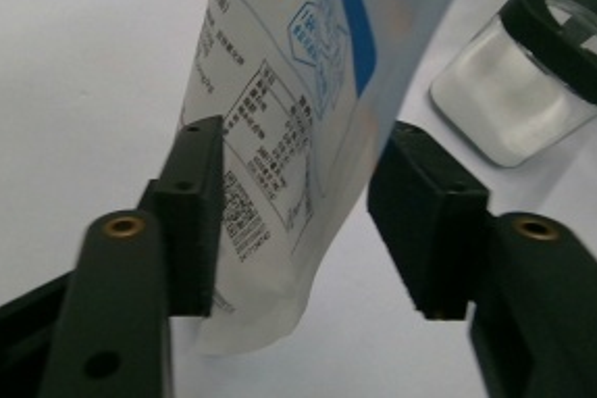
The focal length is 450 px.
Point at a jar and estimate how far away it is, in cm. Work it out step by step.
Location: (543, 69)
Edge pixels: (493, 18), (592, 117)
Span in pixels = √((592 - 493)² + (117 - 18)²) = 140 px
Real span ≈ 6.7 cm
Distance from the camera = focal length · real span / span in pixels = 450 · 6.7 / 140 = 21.5 cm
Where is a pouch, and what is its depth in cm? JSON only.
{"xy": [302, 23], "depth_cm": 7.8}
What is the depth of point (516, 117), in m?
0.241
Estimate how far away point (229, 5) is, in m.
0.091
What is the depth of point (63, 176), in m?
0.190
